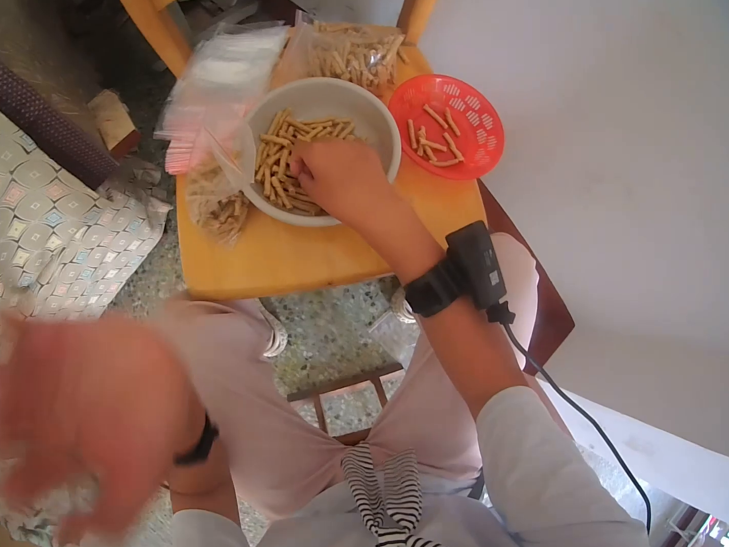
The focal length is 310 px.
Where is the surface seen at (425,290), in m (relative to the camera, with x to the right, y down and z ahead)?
(0.053, 0.015, 0.270)

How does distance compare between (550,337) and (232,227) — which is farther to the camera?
(550,337)

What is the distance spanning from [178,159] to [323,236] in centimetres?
23.5

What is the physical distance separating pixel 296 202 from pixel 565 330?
0.748m

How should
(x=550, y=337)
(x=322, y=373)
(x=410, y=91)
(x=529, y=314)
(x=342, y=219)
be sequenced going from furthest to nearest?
(x=322, y=373)
(x=550, y=337)
(x=410, y=91)
(x=529, y=314)
(x=342, y=219)

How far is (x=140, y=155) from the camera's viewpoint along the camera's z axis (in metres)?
0.660

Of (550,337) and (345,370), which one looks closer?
(550,337)

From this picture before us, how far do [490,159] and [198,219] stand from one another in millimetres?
384

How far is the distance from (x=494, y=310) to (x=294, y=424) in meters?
0.279

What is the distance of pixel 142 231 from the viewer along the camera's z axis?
608 millimetres

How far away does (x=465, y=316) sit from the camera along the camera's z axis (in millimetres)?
266

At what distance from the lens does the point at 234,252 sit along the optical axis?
0.374 metres

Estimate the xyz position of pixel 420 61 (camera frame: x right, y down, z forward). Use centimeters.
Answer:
(9.8, -35.6, 43.5)

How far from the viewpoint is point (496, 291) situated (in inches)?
9.86

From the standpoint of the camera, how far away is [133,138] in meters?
0.364

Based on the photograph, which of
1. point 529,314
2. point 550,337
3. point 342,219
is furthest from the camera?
point 550,337

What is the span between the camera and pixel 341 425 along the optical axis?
805mm

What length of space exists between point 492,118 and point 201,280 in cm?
46.5

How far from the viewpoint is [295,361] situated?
0.803 m

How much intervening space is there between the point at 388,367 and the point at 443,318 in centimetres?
58.7

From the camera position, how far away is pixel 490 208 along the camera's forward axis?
2.354 feet

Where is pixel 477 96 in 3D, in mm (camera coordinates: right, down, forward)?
(170, -260, 388)
